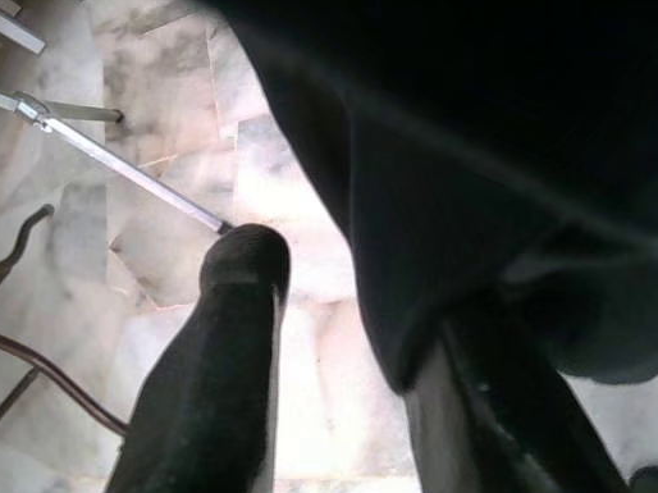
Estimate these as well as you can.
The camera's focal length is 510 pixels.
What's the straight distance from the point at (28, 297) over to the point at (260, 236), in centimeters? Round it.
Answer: 118 cm
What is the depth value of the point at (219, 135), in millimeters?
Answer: 936 mm
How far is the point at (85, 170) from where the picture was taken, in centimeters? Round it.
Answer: 108 cm
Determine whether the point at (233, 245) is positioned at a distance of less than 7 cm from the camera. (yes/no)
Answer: no
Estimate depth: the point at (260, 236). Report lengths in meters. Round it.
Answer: 0.10 m
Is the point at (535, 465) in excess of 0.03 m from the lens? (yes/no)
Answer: yes
